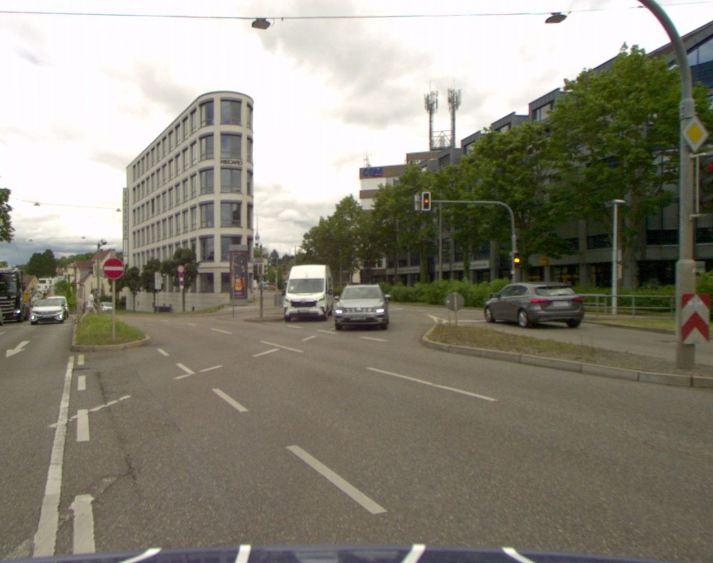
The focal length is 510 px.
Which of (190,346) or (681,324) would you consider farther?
(190,346)

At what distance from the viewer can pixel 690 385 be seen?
8.47 metres

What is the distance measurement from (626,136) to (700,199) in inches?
315

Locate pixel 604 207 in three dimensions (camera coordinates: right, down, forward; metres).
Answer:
(13.37, -4.15, 32.94)

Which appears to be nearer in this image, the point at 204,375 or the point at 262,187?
the point at 204,375

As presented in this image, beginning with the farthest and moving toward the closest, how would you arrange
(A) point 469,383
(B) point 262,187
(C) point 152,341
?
(B) point 262,187 > (C) point 152,341 > (A) point 469,383

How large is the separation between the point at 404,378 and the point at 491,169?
33.3m

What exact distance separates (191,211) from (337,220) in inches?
1144

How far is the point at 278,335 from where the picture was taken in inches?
682

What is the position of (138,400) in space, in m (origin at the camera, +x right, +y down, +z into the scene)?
(-3.28, 1.78, 7.14)

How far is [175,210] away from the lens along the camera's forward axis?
57.5 m

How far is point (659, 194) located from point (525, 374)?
85.4ft

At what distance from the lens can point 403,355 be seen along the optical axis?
41.3 ft

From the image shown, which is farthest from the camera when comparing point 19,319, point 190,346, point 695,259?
point 695,259

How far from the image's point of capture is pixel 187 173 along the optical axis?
53972mm

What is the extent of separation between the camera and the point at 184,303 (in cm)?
5453

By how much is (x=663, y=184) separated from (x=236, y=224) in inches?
1301

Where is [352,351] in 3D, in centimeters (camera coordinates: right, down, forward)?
(-25, 177, 1323)

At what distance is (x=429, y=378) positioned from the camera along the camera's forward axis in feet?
30.7

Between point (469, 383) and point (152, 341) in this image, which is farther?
point (152, 341)

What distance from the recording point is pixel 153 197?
65.4 metres

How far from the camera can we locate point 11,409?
647 centimetres

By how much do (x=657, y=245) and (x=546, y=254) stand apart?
21.0 ft
